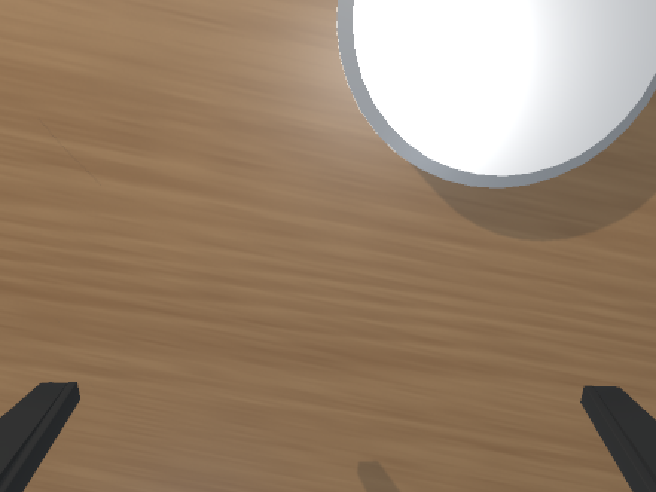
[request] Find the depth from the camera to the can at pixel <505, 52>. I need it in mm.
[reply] 139 mm.
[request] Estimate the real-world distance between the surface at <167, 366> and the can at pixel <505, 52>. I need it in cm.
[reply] 15.2 cm.
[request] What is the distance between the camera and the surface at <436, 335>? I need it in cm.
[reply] 20.1 cm.
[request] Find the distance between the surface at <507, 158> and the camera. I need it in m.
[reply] 0.147 m.
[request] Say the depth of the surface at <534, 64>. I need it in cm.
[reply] 14.0 cm.
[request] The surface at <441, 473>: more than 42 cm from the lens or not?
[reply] No.
